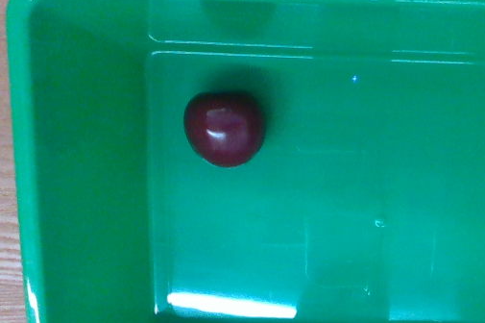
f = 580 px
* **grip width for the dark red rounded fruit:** 0.05 m
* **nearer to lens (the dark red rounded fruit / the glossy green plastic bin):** the dark red rounded fruit
